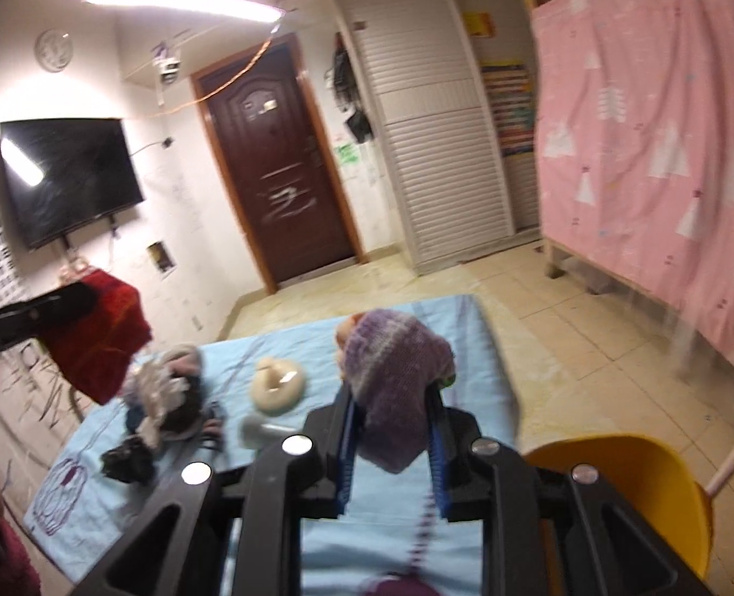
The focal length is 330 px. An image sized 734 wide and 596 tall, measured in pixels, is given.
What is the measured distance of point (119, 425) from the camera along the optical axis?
0.325 metres

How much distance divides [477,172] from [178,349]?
2059 millimetres

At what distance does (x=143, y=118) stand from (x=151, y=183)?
1.704 ft

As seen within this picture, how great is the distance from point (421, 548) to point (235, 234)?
107.92 inches

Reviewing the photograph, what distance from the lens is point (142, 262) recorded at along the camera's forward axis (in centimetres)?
152.4

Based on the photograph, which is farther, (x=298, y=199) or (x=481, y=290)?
(x=298, y=199)

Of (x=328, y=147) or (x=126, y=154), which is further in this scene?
(x=328, y=147)

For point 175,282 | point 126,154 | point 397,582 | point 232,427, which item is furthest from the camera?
point 175,282

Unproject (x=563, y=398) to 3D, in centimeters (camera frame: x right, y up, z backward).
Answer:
(69.4, -35.8, -98.9)

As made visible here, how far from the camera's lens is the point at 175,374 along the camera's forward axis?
0.295m

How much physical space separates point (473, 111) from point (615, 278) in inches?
52.29

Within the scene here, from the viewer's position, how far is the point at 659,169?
0.760 metres

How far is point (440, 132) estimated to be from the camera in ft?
6.002

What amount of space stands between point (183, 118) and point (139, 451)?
2744 mm

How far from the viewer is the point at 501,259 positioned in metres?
2.081

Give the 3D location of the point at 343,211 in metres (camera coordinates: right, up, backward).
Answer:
(-0.195, 0.691, -2.576)

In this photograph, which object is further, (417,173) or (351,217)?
(351,217)

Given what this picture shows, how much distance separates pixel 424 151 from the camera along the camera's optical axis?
1.875m

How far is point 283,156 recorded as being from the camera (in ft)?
8.010

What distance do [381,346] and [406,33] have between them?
219.4 centimetres

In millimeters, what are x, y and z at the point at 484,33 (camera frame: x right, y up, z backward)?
(738, 1784, -1579)

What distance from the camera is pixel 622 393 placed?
2.911ft

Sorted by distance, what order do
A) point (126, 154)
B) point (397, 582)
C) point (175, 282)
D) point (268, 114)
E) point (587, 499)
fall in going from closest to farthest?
point (587, 499), point (397, 582), point (126, 154), point (175, 282), point (268, 114)
